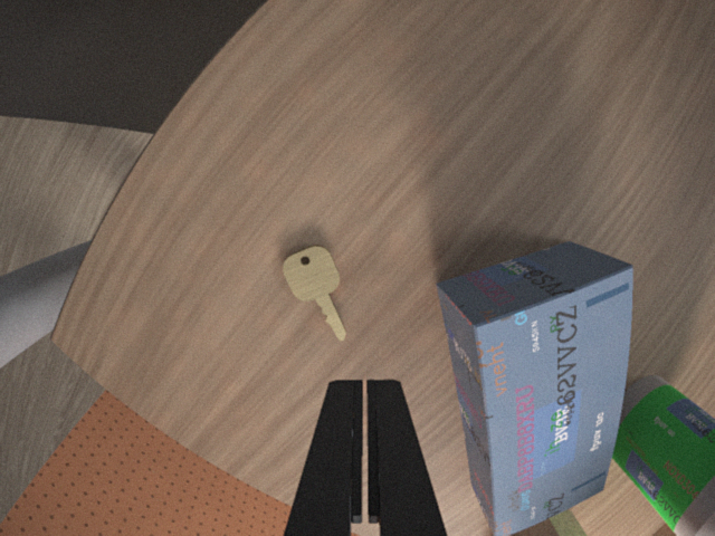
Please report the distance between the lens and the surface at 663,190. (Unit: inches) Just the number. 6.2
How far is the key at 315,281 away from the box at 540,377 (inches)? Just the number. 3.9
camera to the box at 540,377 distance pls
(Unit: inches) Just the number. 4.9
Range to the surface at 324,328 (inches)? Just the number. 6.4
